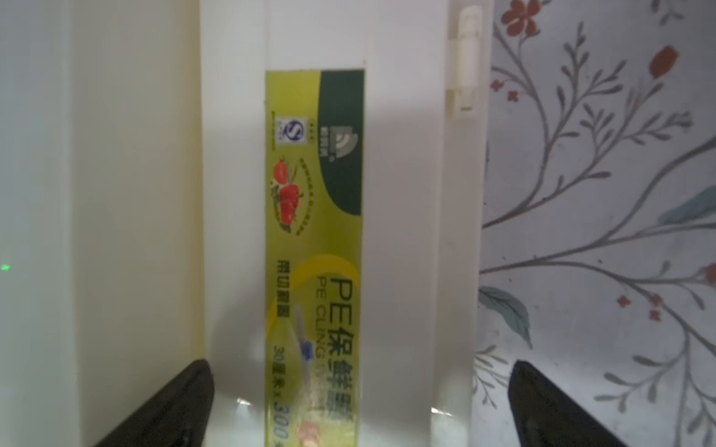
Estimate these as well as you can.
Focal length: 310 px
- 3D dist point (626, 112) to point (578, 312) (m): 0.07
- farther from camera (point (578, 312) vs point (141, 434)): point (578, 312)
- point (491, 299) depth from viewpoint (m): 0.12
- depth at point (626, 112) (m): 0.10
